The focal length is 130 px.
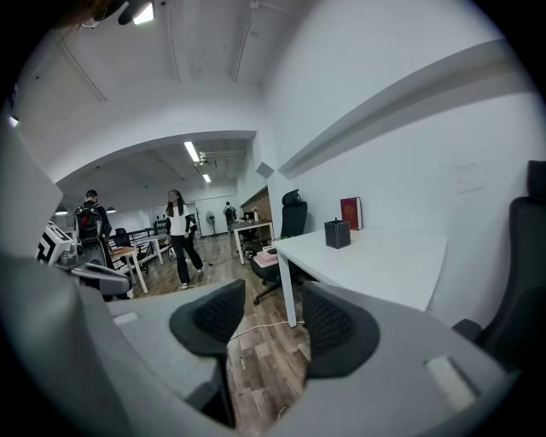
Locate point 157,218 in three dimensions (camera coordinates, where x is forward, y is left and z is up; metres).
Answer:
(4.875, 5.512, -0.068)

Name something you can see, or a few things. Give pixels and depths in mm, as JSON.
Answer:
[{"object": "person", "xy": [179, 234], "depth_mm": 1835}, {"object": "red book", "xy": [351, 213], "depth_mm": 816}]

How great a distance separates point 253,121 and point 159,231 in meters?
6.454

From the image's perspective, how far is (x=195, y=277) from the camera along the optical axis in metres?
1.995

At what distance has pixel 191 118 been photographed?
4.421 feet

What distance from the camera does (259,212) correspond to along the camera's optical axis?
3.526 meters

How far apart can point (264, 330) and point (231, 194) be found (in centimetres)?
563.0

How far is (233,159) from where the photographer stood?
4352 mm

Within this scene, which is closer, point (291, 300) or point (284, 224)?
point (291, 300)

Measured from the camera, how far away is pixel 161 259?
2.752 metres

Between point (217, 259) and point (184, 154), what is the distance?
12.105 feet

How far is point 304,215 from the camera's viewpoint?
121.4 centimetres

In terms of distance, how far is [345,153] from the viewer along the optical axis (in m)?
0.826

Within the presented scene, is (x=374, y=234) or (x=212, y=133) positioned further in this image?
(x=212, y=133)

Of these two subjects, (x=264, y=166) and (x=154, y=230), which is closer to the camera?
(x=264, y=166)

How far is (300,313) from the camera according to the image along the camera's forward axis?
1014mm

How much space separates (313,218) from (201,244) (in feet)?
15.949

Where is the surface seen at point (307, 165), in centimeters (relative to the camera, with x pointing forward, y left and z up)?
(127.9, -35.4, 55.2)
